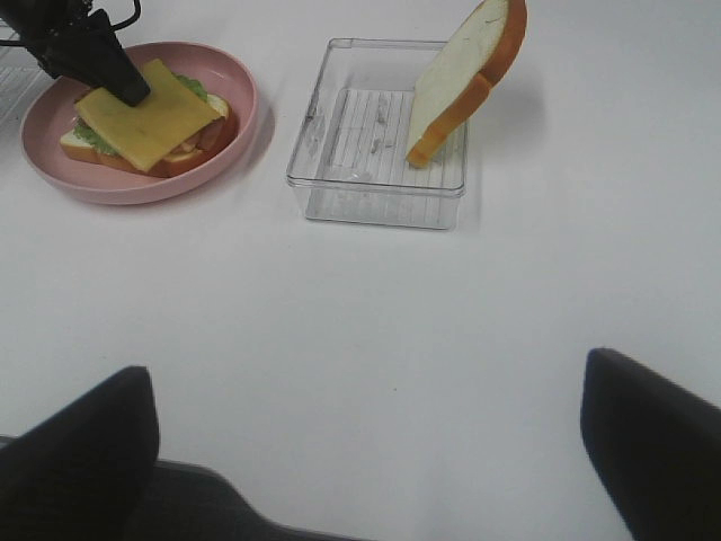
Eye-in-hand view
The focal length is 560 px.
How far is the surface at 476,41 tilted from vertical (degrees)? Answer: about 33 deg
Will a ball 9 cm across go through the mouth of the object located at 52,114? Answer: yes
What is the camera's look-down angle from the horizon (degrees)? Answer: about 54 deg
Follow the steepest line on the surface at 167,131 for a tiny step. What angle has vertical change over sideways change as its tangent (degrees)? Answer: about 5 deg
